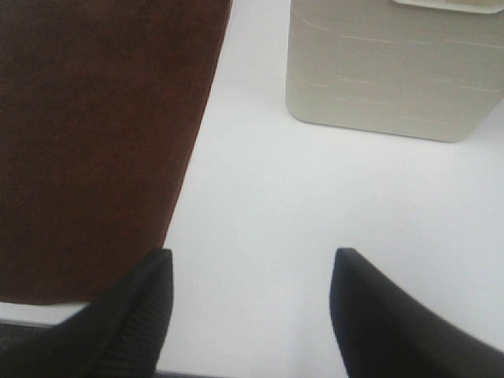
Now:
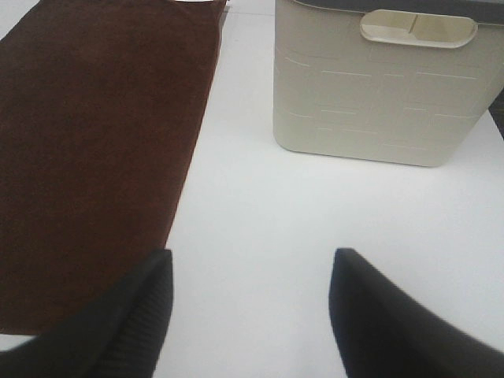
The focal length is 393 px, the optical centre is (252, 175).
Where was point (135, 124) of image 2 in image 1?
[141, 89]
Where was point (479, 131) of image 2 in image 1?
out of view
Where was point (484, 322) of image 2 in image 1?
[497, 307]
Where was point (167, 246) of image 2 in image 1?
[173, 219]
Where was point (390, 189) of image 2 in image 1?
[407, 164]
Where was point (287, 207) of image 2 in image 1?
[298, 181]
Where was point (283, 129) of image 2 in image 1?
[297, 98]
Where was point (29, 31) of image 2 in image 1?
out of view
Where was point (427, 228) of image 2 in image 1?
[443, 207]
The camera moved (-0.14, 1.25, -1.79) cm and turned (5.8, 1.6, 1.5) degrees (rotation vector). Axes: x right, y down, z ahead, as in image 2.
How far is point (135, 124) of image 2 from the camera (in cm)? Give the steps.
Same point in image 1: (141, 89)
Lens distortion: small
Corrected for the turn = (141, 89) rotated by (-5.8, -1.6, -1.5) degrees = (129, 132)
Disparity in y = 132 − 124 = 8 px, too small to triangulate
Depth by eye ≈ 50.7 cm
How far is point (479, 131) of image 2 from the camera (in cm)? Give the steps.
Same point in image 1: out of view, so can't triangulate
Depth by eye ≈ 51.9 cm
